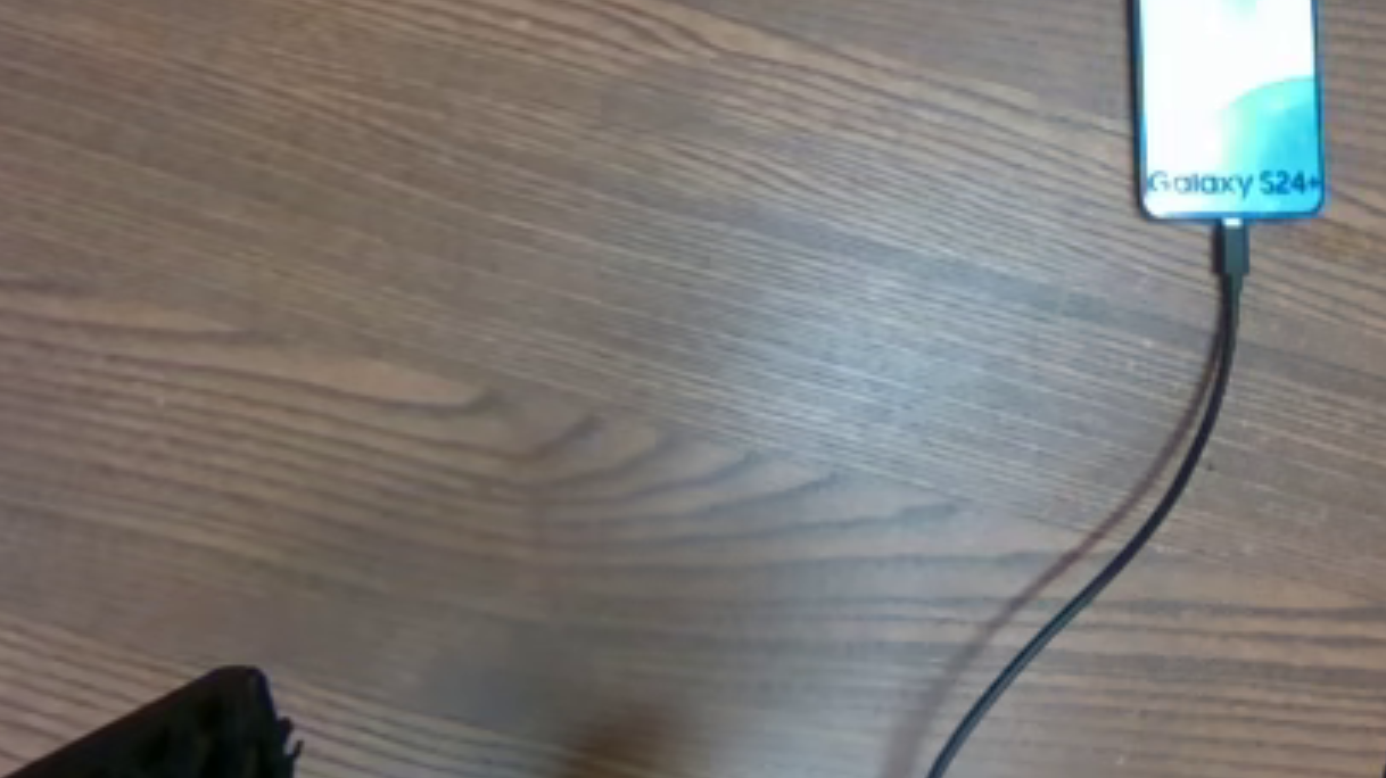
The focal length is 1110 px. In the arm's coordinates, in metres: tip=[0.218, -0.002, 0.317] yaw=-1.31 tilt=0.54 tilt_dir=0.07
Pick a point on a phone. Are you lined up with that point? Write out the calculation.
Phone: at (1223, 15)
Where the gripper would land: (721, 499)
Error right in the image ≈ 0.196 m
Error up in the image ≈ 0.191 m
Image right, in the arm's axes = (cos(yaw), sin(yaw)) = (cos(-1.31), sin(-1.31)) = (0.258, -0.966)
Image up, in the arm's axes = (-sin(yaw), cos(yaw)) = (0.966, 0.258)
Move = error right × image right + error up × image up = 0.196 × (0.258, -0.966) + 0.191 × (0.966, 0.258) = (0.235, -0.140) m
New position = tip + move = (0.218, -0.002) + (0.235, -0.140) = (0.453, -0.142) m
Length of the move = √(0.235² + (-0.140)²) = 0.274 m
Lined up (within 0.02 m)? 0.274 ≥ 0.02, so no
